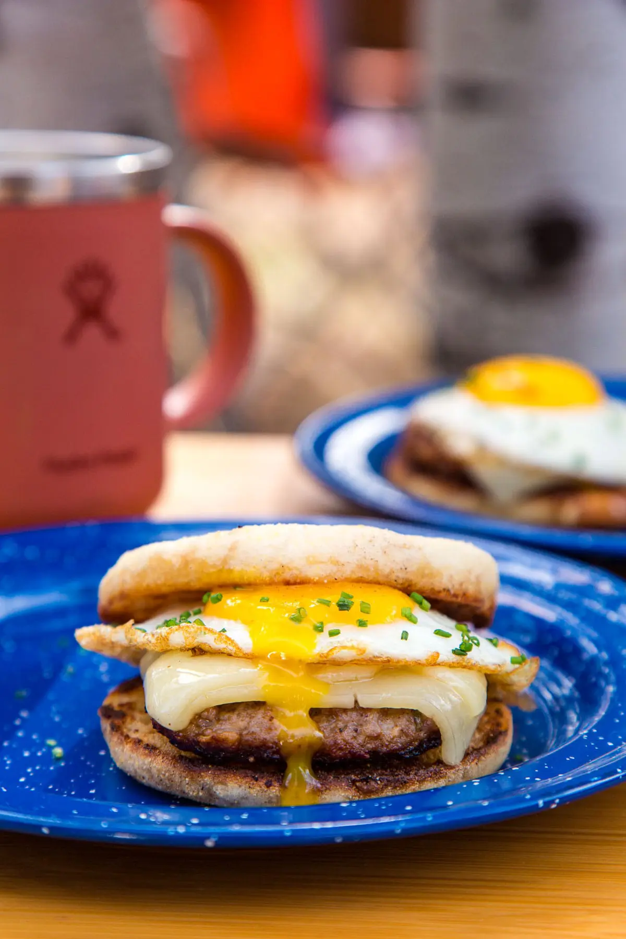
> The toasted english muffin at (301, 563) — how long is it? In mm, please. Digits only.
93
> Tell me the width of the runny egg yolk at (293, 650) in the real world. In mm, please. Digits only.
46
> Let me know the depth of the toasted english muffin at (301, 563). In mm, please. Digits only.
442
